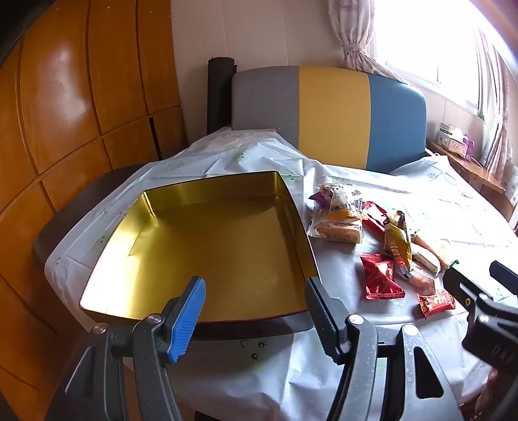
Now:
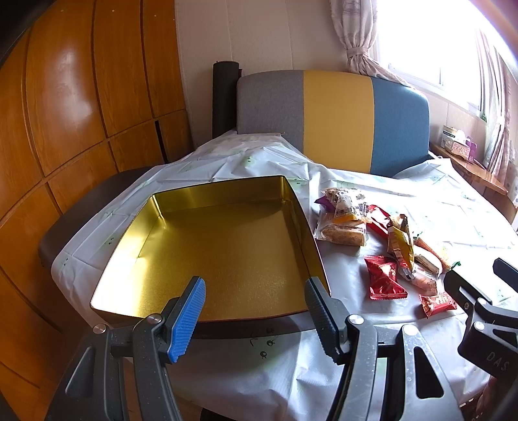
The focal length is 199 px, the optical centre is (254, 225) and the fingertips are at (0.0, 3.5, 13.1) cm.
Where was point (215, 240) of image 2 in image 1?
[206, 237]
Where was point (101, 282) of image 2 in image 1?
[91, 281]
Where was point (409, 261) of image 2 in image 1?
[406, 259]
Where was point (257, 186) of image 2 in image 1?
[250, 181]
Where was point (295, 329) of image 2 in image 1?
[288, 330]
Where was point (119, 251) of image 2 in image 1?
[110, 249]
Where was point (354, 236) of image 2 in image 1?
[350, 233]
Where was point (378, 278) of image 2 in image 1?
[375, 277]
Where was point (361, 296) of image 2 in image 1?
[357, 296]
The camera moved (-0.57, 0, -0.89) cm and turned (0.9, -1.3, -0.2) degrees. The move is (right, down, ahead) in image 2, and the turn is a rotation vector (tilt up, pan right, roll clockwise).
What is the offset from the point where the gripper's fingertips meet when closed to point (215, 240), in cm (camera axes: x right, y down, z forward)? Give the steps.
In image 1: (206, 237)
Lens distortion: small
Without the rotation = (206, 237) rotated by (-0.9, 1.3, 0.2) degrees = (211, 240)
Disparity in x = 211 − 215 = -4 px, too small to triangulate
Depth ≈ 31.5 cm
Right of the camera = (x − centre x) × depth / focal length = (215 − 254) × 31.5 / 199 = -6.2 cm
Down from the camera = (y − centre y) × depth / focal length = (240 − 225) × 31.5 / 199 = 2.4 cm
From the fingertips = (right, down, depth) − fingertips = (-6.2, 2.4, 31.5) − (0.0, 3.5, 13.1) = (-6.2, -1.1, 18.4) cm
Would the fingertips close on that exact spot? no
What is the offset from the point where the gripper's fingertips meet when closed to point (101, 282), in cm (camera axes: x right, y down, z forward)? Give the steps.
In image 1: (91, 281)
Lens distortion: too large to triangulate
Depth ≈ 19.6 cm
Right of the camera ≈ -20.0 cm
Down from the camera ≈ 7.4 cm
From the fingertips = (right, down, depth) − fingertips = (-20.0, 7.4, 19.6) − (0.0, 3.5, 13.1) = (-20.0, 3.9, 6.5) cm
Would the fingertips close on that exact spot? no
